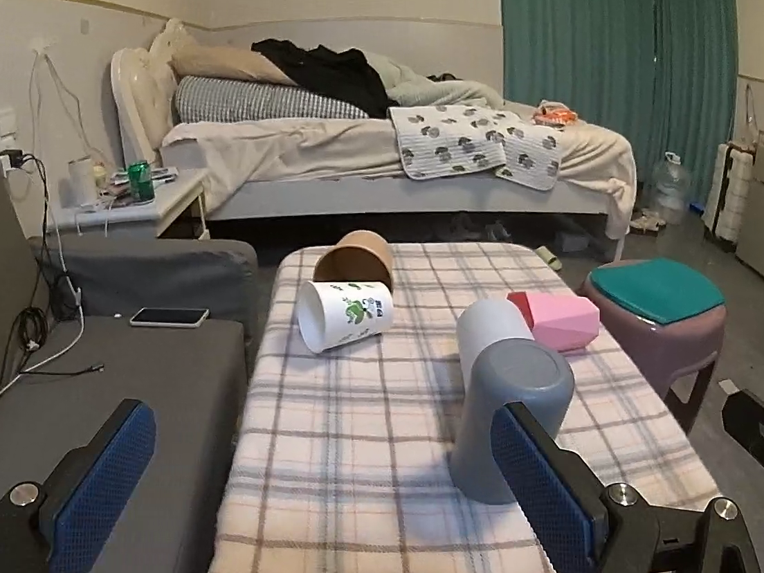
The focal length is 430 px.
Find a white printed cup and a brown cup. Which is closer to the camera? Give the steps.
White printed cup: at (344, 313), depth: about 39.9 cm
Brown cup: at (354, 254), depth: about 46.5 cm
Comparison: 39.9 < 46.5
Closer to the camera: white printed cup
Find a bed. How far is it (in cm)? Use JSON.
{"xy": [371, 157], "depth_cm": 150.8}
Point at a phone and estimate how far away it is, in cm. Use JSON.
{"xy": [167, 317], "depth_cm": 86.1}
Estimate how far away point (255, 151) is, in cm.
150.6
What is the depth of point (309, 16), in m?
2.529
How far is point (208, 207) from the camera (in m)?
1.548
